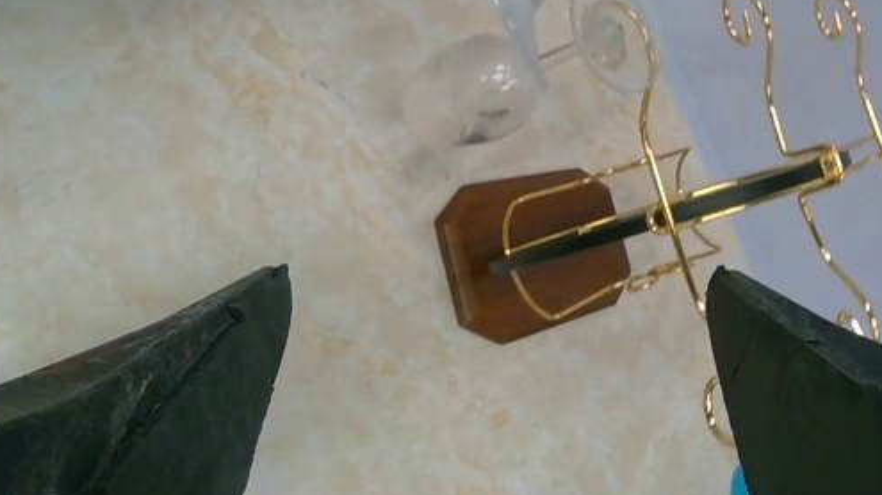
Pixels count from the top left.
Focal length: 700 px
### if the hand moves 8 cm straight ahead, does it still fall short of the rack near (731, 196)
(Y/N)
Y.

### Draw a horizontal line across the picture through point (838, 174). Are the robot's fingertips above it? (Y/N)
N.

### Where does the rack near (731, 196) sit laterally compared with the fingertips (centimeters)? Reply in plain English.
Around 12.4 cm right.

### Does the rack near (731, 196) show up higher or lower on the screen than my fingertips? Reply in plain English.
The rack near (731, 196) is higher in the photo.

